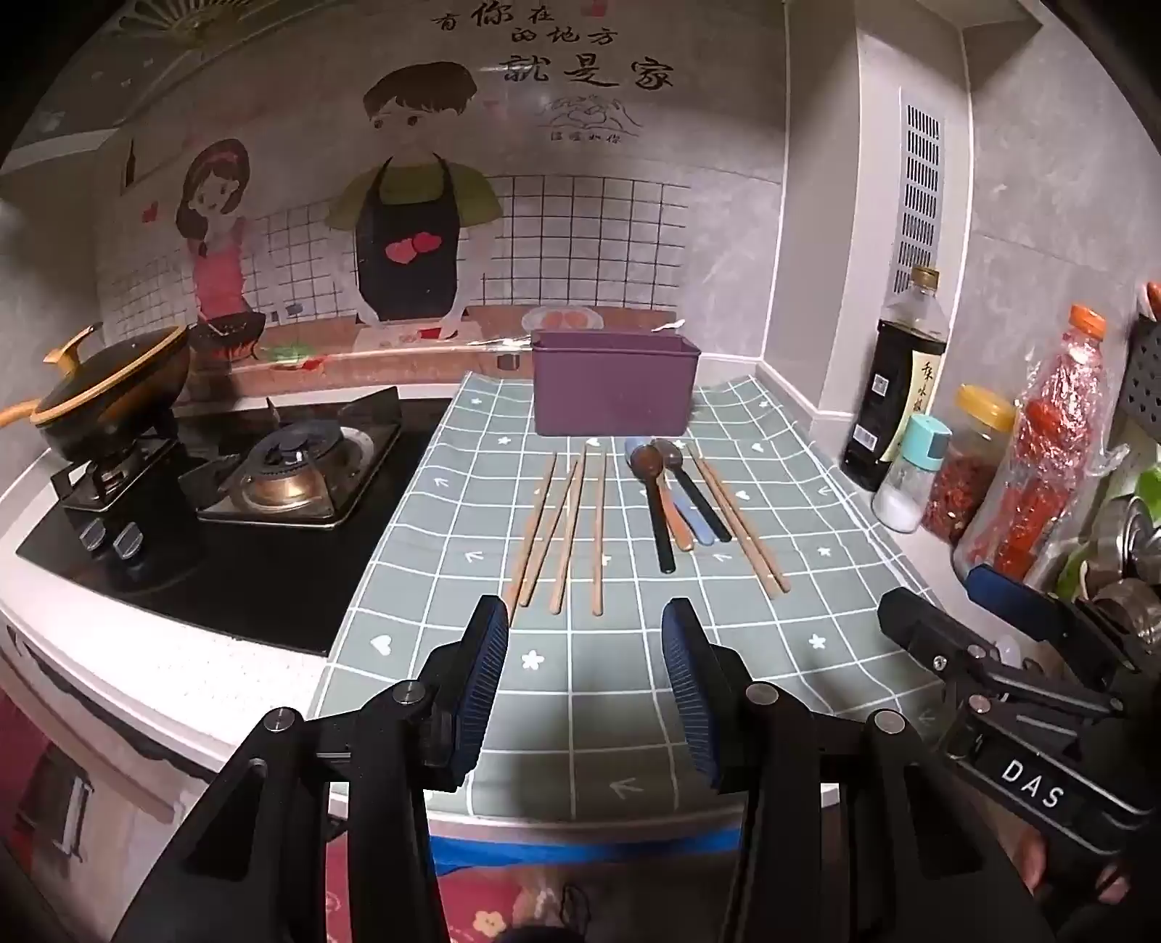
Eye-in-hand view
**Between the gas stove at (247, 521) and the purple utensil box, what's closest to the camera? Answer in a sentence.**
It's the gas stove.

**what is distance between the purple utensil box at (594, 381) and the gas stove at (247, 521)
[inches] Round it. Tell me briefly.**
About 16 inches apart.

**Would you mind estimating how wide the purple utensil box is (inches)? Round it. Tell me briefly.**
About 7 inches across.

